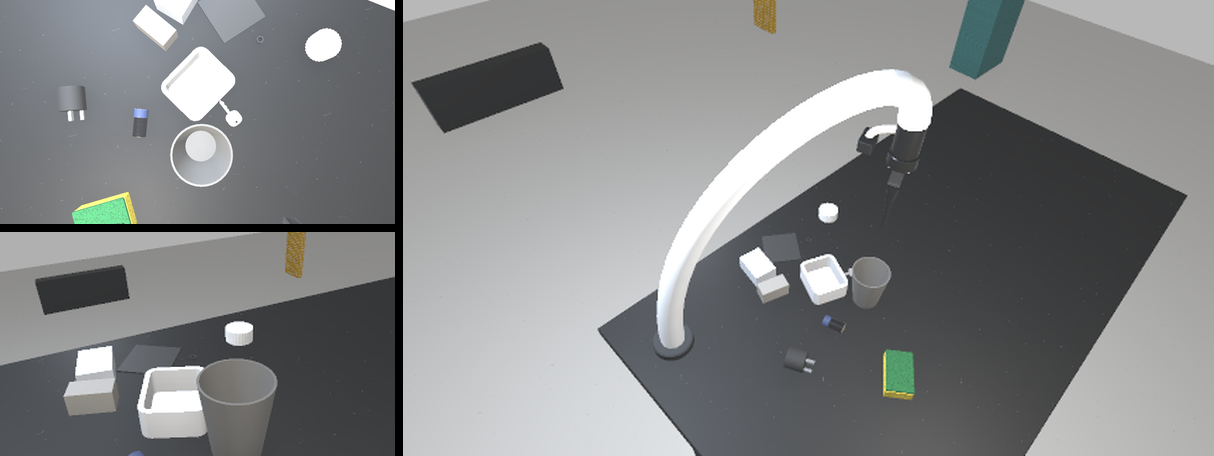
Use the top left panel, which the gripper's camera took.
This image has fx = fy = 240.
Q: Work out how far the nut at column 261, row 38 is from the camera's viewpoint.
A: The estimated depth of the nut at column 261, row 38 from the camera is 44.6 centimetres.
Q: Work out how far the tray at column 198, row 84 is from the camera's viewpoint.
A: The estimated depth of the tray at column 198, row 84 from the camera is 44.6 centimetres.
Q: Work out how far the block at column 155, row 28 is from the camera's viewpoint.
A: The estimated depth of the block at column 155, row 28 from the camera is 41.4 centimetres.
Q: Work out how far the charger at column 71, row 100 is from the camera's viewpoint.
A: The estimated depth of the charger at column 71, row 100 from the camera is 40.8 centimetres.
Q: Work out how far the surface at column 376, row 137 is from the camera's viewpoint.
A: The estimated depth of the surface at column 376, row 137 from the camera is 44.8 centimetres.
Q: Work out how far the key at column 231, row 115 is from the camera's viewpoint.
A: The estimated depth of the key at column 231, row 115 from the camera is 44.5 centimetres.
